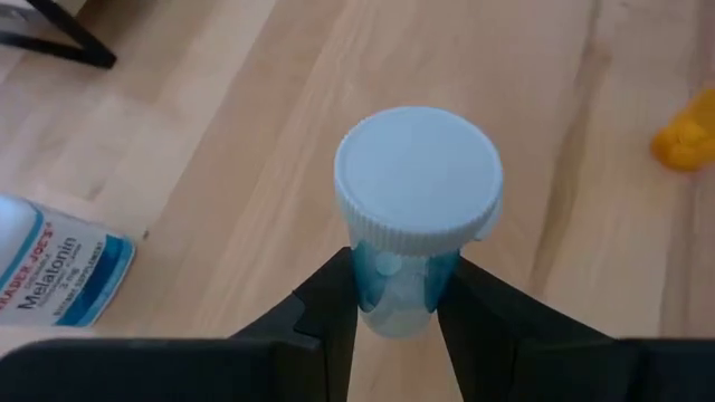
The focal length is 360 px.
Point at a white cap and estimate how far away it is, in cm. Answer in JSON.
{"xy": [418, 163], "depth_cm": 5.5}
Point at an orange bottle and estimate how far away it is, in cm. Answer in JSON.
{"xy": [684, 143], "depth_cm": 14.5}
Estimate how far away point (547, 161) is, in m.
0.167
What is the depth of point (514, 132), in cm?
17.5
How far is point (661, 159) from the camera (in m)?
0.155
